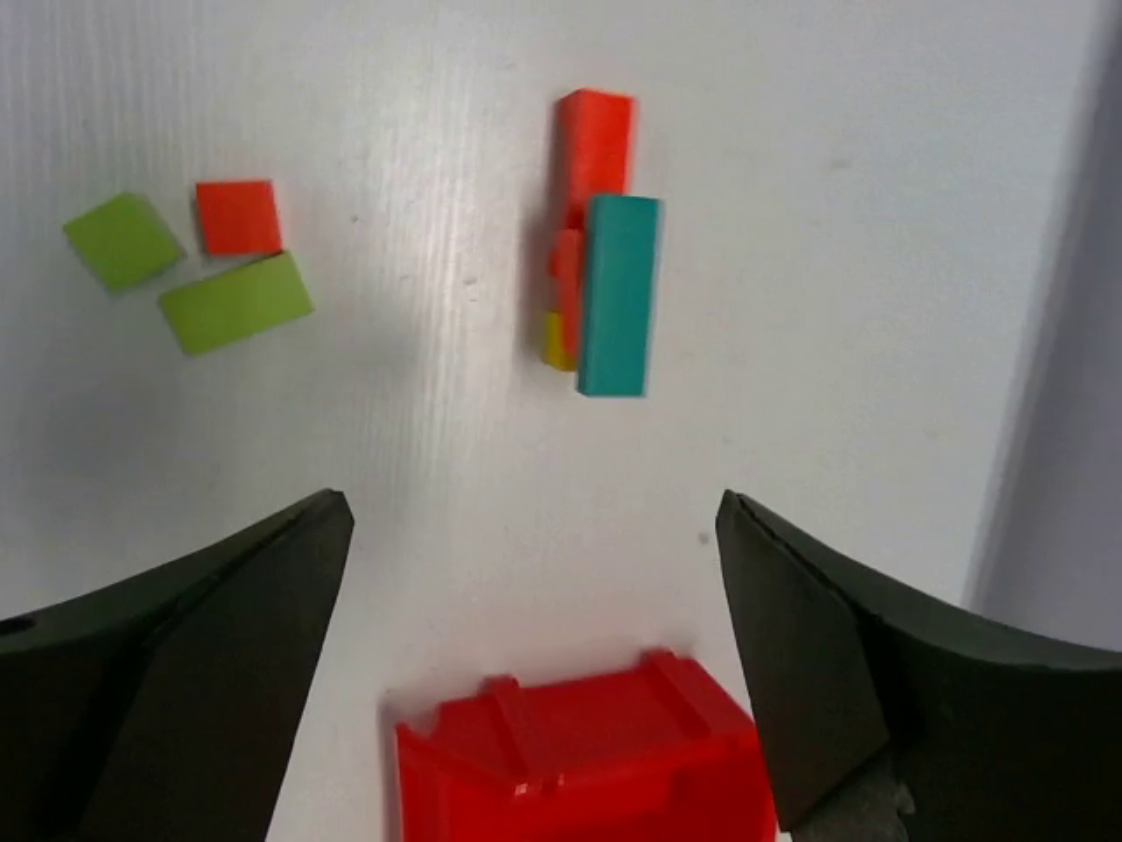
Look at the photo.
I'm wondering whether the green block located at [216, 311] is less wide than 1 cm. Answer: No
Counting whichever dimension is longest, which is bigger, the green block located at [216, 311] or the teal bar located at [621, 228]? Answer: The teal bar
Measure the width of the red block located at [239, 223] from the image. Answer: Approx. 2.5 cm
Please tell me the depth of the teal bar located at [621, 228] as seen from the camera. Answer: Approx. 25.6 cm
